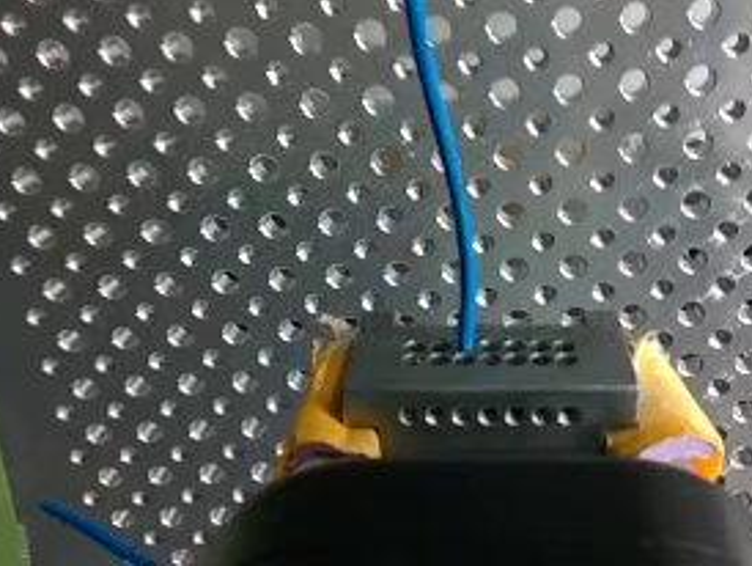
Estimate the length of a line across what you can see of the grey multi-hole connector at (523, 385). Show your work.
Physical size ≈ 4.1 cm
Endpoints: (344, 387), (634, 384)
Size in the image = √((634 − 344)² + (387 − 384)²) = 290 px
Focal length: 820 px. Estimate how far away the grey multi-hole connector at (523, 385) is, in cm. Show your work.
Depth = focal length × physical size / size in the image = 820 × 4.1 / 290 = 11.6 cm
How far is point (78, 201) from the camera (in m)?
0.28
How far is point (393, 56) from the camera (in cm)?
25.6
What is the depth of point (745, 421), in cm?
30.2
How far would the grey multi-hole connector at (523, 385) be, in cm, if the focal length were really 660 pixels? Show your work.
Depth = focal length × physical size / size in the image = 660 × 4.1 / 290 = 9.3 cm
